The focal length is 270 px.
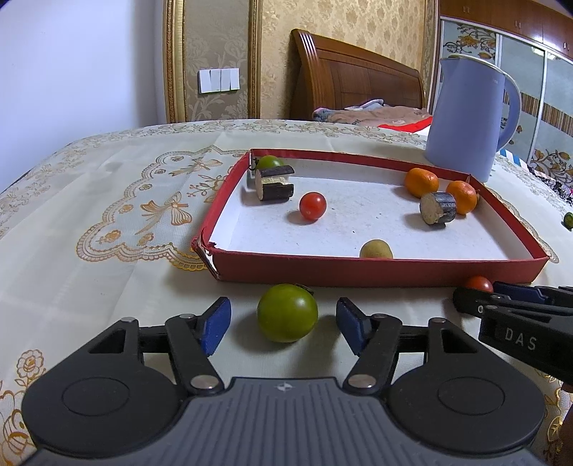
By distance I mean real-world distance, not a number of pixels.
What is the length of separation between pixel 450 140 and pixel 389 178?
0.21 metres

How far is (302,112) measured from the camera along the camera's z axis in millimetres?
1188

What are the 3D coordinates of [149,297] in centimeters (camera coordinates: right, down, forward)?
(-9.4, 4.2, 16.9)

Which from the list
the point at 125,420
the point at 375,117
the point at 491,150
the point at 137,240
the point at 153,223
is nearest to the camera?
the point at 125,420

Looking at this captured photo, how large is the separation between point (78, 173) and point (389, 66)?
2052mm

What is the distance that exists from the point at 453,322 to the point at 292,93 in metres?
1.29

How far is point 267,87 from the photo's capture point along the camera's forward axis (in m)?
1.07

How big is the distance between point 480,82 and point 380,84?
58.42 inches

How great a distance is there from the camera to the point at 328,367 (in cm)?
13.6

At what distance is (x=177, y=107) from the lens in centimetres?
78.9

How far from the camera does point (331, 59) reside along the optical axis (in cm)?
115.6

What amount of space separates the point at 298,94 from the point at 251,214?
3.713ft

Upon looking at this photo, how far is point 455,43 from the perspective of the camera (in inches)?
88.29

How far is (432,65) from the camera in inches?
86.46

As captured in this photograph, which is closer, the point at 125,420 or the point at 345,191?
the point at 125,420

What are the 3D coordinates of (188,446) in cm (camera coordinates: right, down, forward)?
(-1.9, 4.1, 3.8)

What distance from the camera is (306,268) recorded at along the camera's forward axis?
169 mm

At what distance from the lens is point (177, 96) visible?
0.77m

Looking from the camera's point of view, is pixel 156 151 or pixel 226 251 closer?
pixel 226 251

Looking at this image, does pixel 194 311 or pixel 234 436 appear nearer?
pixel 234 436

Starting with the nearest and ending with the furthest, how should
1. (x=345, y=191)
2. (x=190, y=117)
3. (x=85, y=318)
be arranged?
(x=85, y=318) → (x=345, y=191) → (x=190, y=117)

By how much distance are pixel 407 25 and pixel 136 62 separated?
90.11 inches

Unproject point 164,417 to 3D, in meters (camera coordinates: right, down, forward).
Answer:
(-0.026, 0.039, 0.045)
